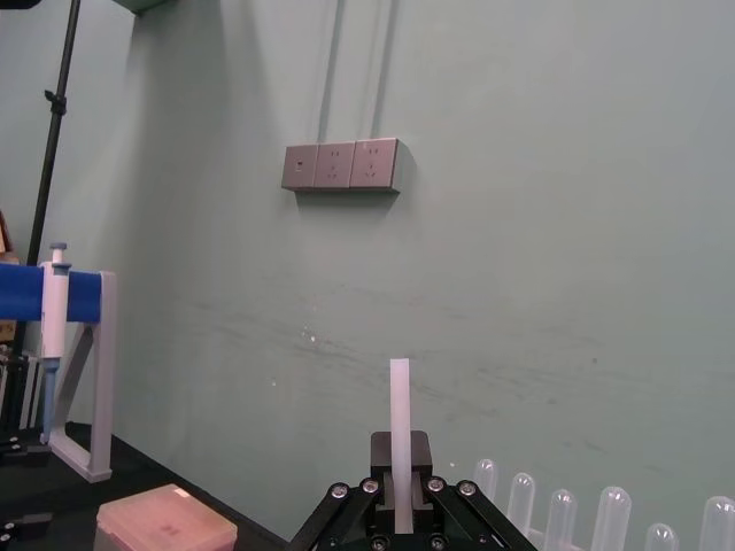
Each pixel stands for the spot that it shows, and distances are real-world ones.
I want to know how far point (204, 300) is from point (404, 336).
55.1 cm
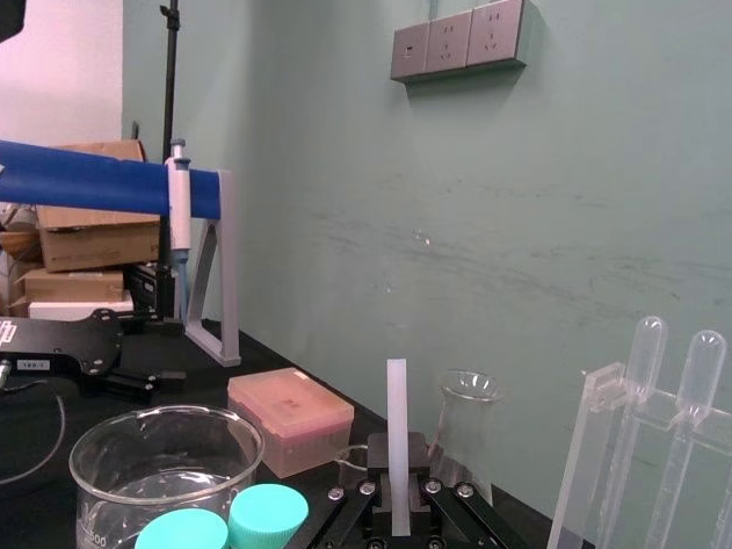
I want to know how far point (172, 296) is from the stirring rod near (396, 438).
118.0 cm
